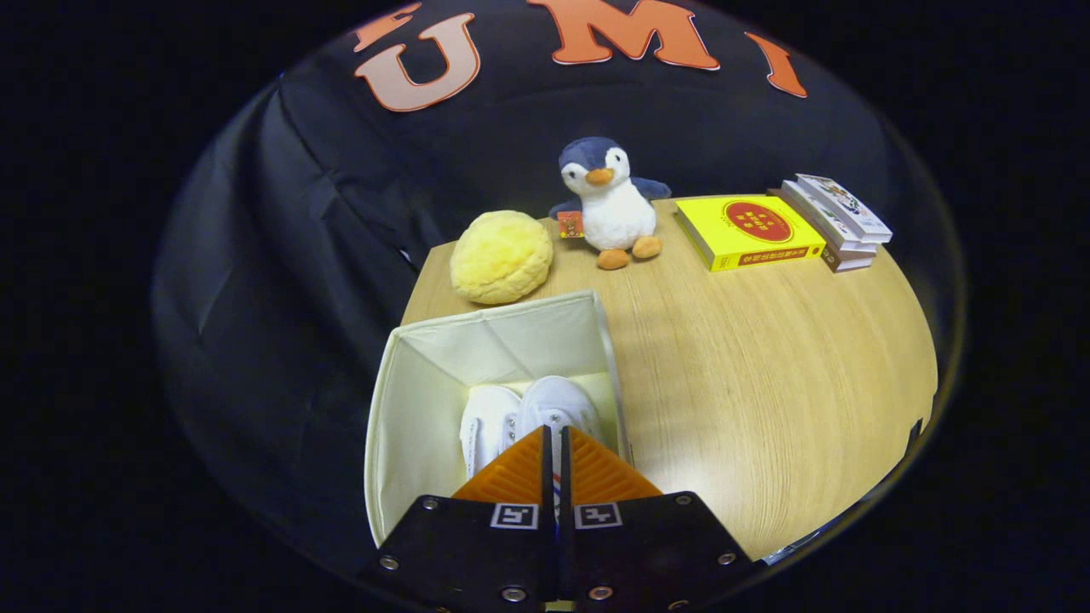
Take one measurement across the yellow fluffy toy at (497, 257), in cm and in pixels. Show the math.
Physical size ≈ 14.3 cm
Opposite edges: (451, 257), (552, 257)
Size in pixels = 552 - 451 = 101 px
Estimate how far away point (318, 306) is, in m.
0.600
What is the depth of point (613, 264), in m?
0.411
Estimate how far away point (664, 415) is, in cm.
27.5
